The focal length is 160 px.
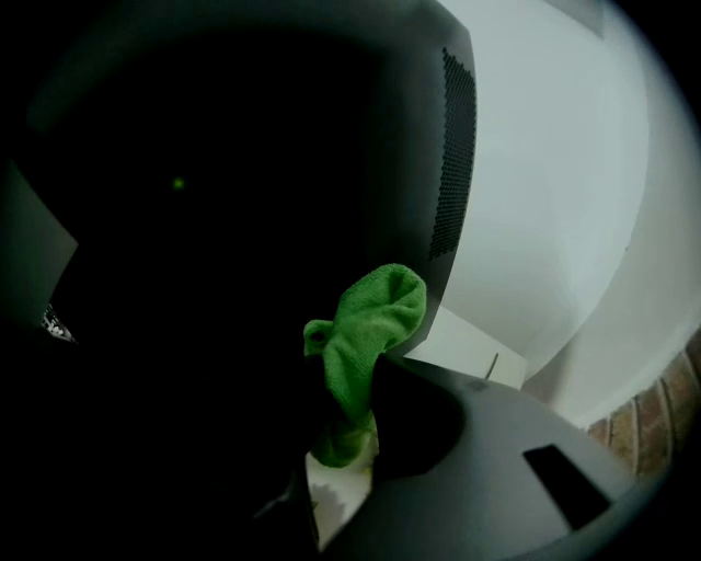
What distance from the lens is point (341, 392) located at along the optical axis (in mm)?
85

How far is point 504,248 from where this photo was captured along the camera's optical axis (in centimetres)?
32.8

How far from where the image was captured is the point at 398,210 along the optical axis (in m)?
0.11

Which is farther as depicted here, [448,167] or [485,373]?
[485,373]

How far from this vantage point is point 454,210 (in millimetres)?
151

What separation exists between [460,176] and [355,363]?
18.9cm

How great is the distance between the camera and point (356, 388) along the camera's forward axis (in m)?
0.09

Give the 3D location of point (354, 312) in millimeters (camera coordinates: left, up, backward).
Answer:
(-2, -24, -105)

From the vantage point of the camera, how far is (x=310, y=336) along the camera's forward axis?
10.7 cm

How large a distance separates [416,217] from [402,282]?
55 millimetres

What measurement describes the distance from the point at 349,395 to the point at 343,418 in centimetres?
2.3

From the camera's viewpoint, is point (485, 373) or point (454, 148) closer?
point (454, 148)

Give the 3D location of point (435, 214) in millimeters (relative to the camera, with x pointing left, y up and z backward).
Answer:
(-75, 56, -136)

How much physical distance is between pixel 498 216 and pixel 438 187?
1.146 ft

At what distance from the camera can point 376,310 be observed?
0.10 metres

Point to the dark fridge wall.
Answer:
(219, 219)

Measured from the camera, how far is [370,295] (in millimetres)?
109

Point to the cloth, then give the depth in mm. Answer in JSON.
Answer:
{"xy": [367, 328], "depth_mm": 97}
